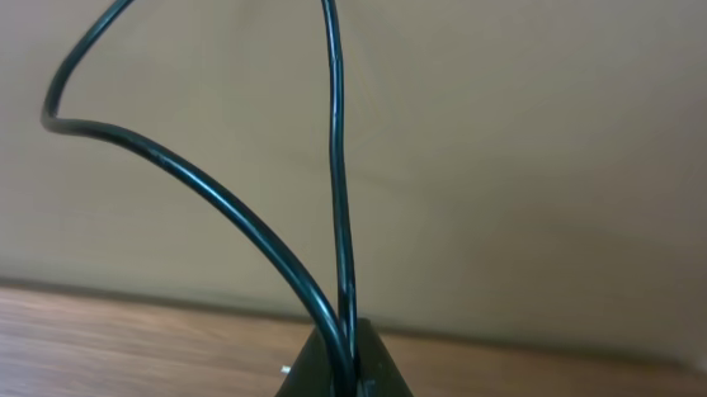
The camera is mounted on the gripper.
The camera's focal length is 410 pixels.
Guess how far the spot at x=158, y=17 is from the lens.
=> That's 17 cm.
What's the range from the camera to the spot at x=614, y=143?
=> That's 23 cm.
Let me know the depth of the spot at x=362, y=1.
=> Maybe 17 cm.
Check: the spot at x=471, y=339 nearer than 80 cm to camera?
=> yes
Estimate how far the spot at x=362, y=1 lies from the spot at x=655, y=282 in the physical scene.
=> Close to 34 cm.
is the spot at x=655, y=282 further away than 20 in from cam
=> no
